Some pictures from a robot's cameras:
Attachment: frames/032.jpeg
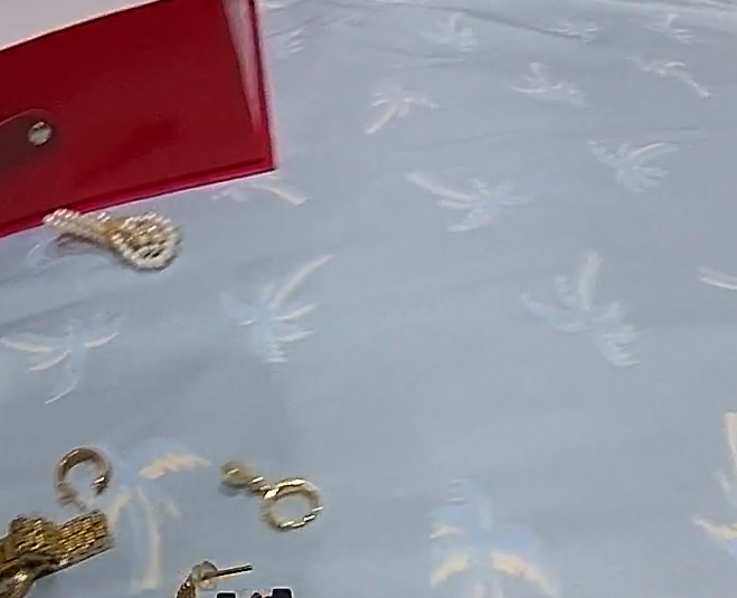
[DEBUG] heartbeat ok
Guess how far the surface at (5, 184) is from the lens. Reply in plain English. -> The depth of the surface at (5, 184) is 296 millimeters.
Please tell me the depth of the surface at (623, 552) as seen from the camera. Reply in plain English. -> From the viewpoint of this photo, the surface at (623, 552) is 164 millimeters away.
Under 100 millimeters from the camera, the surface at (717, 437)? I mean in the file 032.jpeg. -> no
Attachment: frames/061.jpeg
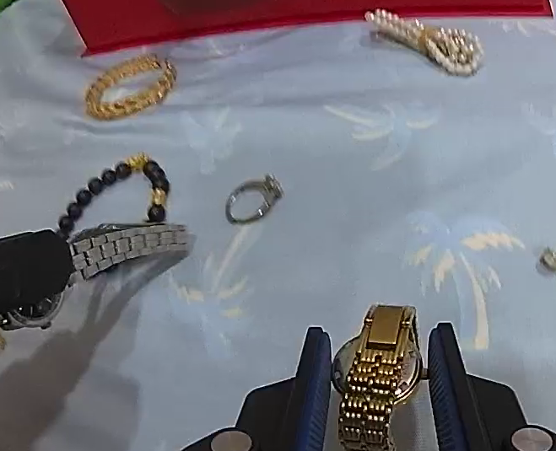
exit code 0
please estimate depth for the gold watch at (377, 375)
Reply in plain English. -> The camera depth at the gold watch at (377, 375) is 115 millimeters.
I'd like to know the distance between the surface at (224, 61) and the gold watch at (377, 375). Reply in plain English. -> From the surface at (224, 61) to the gold watch at (377, 375) it is 231 millimeters.
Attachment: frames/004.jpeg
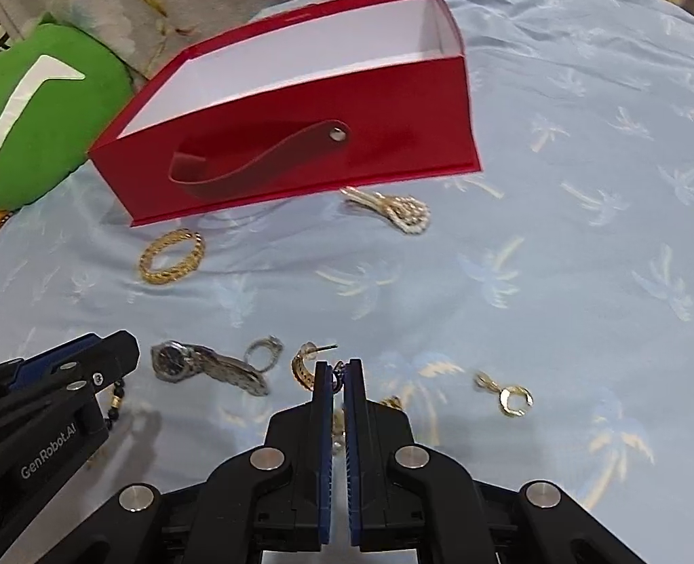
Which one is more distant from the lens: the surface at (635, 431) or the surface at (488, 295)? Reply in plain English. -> Seen from the camera, of the surface at (635, 431) and the surface at (488, 295) the further one is the surface at (488, 295).
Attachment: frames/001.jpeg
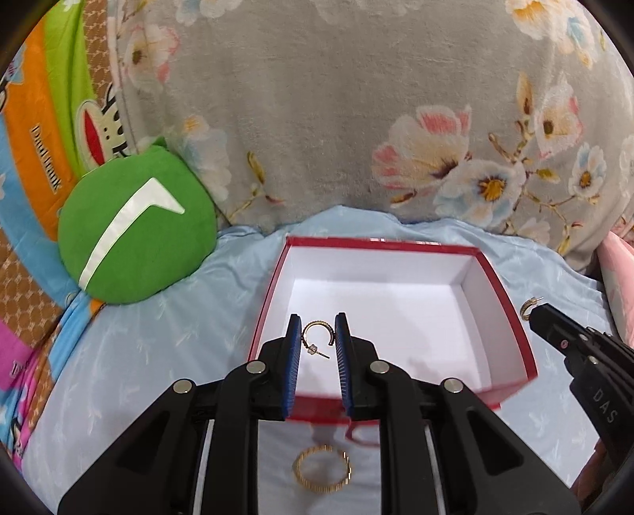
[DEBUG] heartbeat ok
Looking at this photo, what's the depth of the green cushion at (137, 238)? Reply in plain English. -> The green cushion at (137, 238) has a depth from the camera of 355 millimeters.
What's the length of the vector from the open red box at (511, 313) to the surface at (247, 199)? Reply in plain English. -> Taking depth into account, the open red box at (511, 313) and the surface at (247, 199) are 518 millimeters apart.
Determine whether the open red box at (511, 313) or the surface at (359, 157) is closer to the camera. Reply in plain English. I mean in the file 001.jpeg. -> Of the open red box at (511, 313) and the surface at (359, 157), the shallower in depth is the open red box at (511, 313).
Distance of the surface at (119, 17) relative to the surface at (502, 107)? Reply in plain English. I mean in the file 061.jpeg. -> The 3D distance between the surface at (502, 107) and the surface at (119, 17) comes to 262 millimeters.
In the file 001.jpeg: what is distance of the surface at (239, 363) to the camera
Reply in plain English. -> As far as I can tell, the surface at (239, 363) is 299 millimeters from the camera.
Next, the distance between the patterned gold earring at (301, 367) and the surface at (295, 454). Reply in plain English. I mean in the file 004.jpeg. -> The distance separating the patterned gold earring at (301, 367) and the surface at (295, 454) is roughly 137 millimeters.
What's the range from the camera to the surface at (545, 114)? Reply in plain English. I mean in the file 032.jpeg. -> The surface at (545, 114) appears at a camera distance of 337 millimeters.
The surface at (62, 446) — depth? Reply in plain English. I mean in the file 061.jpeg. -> The surface at (62, 446) sits 169 millimeters from the camera.
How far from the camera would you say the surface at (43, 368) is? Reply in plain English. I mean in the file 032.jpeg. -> The camera depth at the surface at (43, 368) is 231 millimeters.
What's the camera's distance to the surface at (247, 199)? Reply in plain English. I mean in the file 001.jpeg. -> Looking through the camera, the surface at (247, 199) is about 490 millimeters away.
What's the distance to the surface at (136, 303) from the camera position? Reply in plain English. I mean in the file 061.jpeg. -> The surface at (136, 303) sits 200 millimeters from the camera.
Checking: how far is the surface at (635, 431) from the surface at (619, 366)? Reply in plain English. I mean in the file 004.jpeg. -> Between the surface at (635, 431) and the surface at (619, 366), the distance is 35 millimeters.
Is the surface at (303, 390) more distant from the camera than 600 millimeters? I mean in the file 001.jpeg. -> no
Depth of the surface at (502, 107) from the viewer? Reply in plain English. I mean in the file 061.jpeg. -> The surface at (502, 107) has a depth from the camera of 209 millimeters.
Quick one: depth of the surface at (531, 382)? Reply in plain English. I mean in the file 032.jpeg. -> The estimated depth of the surface at (531, 382) from the camera is 208 millimeters.
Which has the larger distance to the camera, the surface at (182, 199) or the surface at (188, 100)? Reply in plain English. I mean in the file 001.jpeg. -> Given the surface at (182, 199) and the surface at (188, 100), the farther one from the lens is the surface at (182, 199).
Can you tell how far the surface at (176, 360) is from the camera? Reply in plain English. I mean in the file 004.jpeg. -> Looking through the camera, the surface at (176, 360) is about 237 millimeters away.
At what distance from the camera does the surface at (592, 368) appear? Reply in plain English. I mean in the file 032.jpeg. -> From the lens, the surface at (592, 368) is about 211 millimeters away.
